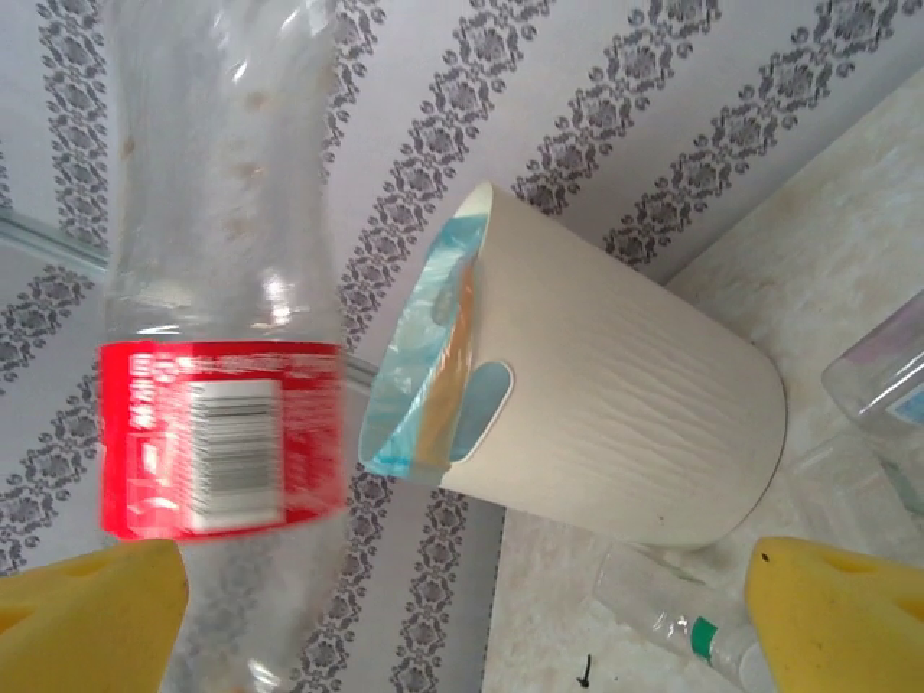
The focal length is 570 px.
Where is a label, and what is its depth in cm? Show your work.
Location: (223, 429)
Endpoints: (222, 343), (224, 535)
Apparent size = √((224 − 222)² + (535 − 343)²) = 192 px
Physical size ≈ 4.4 cm
Depth = focal length × physical size / apparent size = 570 × 4.4 / 192 = 13.1 cm
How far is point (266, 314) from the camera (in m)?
0.14
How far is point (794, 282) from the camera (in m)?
0.52
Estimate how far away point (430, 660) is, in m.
0.80
